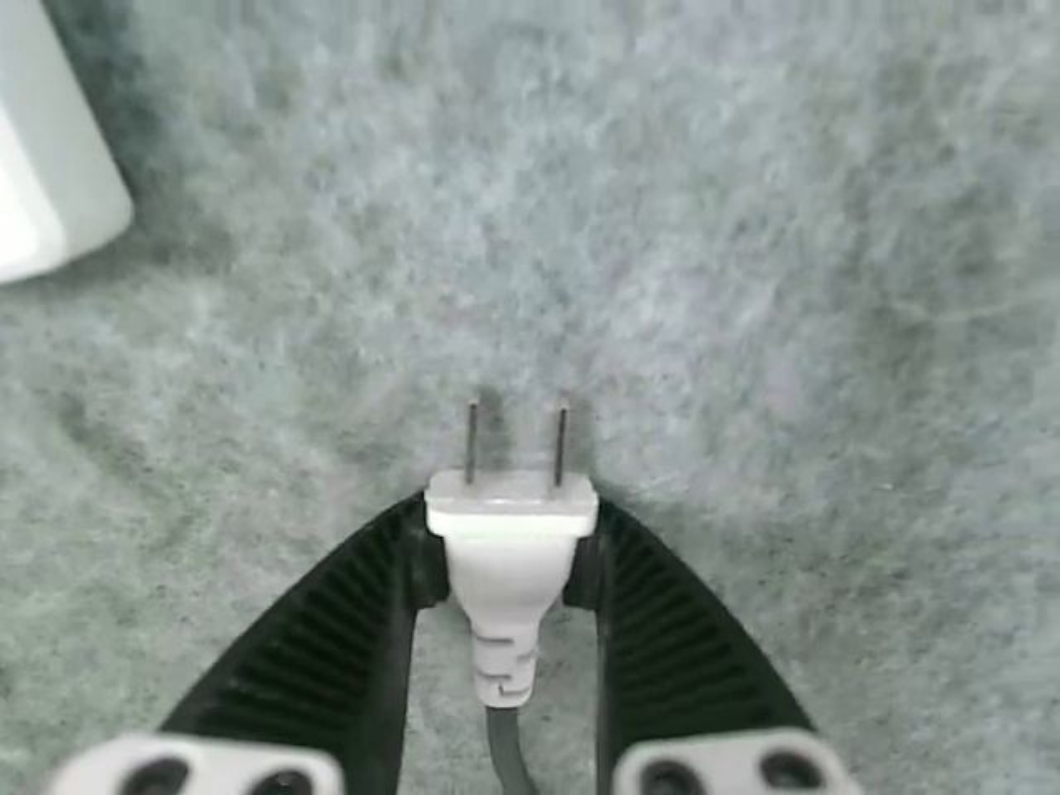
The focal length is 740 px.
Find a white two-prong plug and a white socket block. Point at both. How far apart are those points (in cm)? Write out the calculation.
White two-prong plug: pixel (509, 525), depth ≈ 10.7 cm
White socket block: pixel (63, 197), depth ≈ 8.3 cm
Gap in the image plane ≈ 6.3 cm
Depth gap = 10.7 - 8.3 = 2.4 cm
Straight-line distance = sqrt(gap in the image plane^2 + depth gap^2) = sqrt(6.3^2 + 2.4^2) = 6.7 cm
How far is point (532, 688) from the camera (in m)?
0.14
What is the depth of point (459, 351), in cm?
10.9
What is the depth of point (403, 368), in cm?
11.0
